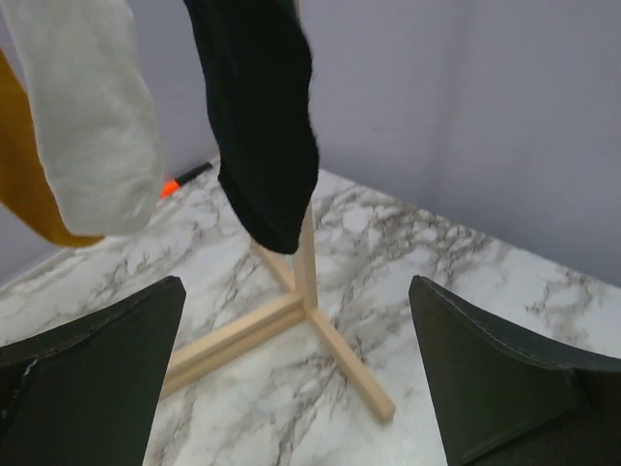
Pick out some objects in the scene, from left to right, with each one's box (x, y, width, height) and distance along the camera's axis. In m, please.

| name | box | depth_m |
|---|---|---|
| orange and black marker | [160, 162, 52, 36] | 0.601 |
| wooden stand | [161, 207, 234, 216] | 0.368 |

